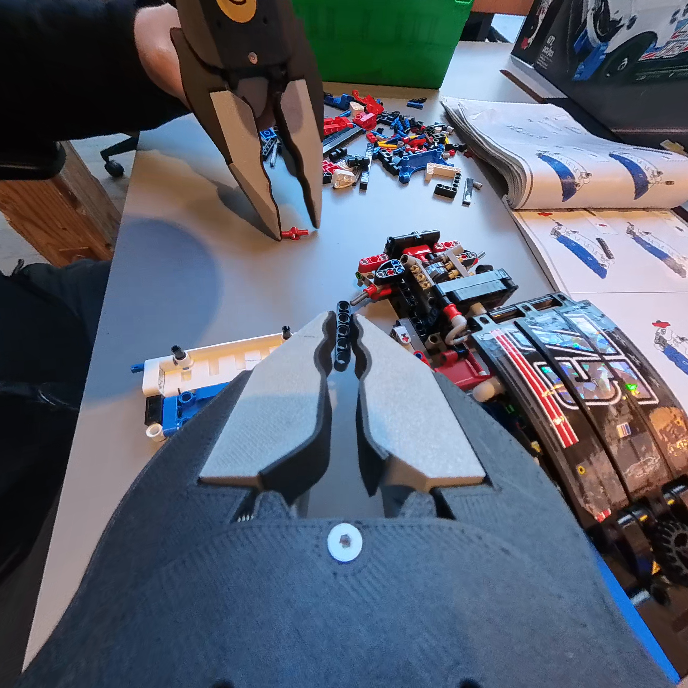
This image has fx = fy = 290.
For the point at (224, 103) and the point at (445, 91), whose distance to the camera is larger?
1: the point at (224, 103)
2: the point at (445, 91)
2

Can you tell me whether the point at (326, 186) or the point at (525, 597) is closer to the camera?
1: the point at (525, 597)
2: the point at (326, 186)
1

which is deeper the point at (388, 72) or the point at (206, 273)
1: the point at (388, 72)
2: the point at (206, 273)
1

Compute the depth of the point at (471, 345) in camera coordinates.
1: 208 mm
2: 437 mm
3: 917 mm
1

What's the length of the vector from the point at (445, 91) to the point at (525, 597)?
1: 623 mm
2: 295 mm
1

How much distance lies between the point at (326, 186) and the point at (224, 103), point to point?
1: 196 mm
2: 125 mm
2

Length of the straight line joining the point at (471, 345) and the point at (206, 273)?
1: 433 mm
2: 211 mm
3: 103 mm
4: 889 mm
2

